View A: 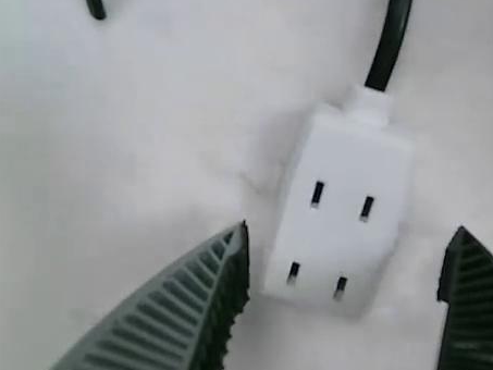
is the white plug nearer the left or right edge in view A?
Right
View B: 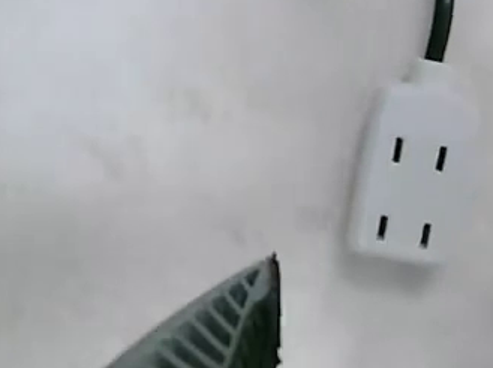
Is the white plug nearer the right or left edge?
Right
